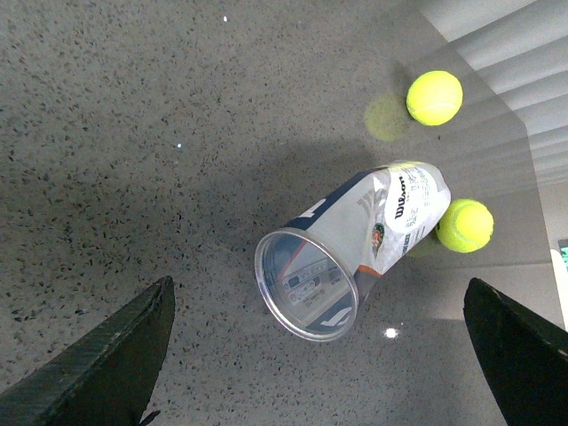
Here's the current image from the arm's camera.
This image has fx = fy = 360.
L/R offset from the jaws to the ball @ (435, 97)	Right: 18 centimetres
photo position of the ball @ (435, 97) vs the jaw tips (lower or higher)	Higher
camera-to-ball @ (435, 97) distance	43 centimetres
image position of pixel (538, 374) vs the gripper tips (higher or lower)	Lower
